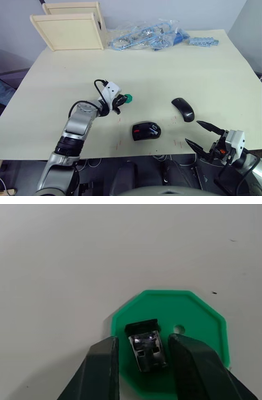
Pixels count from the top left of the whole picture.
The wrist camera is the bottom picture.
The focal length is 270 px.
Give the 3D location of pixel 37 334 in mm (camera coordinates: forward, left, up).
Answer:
(117, 41, -15)

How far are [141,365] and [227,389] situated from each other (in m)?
0.041

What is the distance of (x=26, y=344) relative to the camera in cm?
11.5

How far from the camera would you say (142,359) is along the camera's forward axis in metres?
0.102

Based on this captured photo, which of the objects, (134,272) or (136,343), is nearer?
(136,343)

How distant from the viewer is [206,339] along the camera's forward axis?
10.8 cm

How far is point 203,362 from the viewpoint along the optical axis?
0.073m

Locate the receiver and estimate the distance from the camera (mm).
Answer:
[146, 348], 105 mm

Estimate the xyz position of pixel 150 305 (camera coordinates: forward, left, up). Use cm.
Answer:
(11.8, -0.8, -0.1)

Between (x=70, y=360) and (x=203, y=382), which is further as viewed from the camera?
(x=70, y=360)

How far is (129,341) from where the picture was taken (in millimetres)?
109

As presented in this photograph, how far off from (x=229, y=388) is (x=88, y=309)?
7.3 centimetres

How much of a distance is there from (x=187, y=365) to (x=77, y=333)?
5.4 cm

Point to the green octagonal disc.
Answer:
(201,325)

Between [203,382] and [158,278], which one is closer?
[203,382]

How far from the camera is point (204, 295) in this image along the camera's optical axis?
122 millimetres

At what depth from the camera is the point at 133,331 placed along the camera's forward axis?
110mm

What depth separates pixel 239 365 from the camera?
10.2 cm
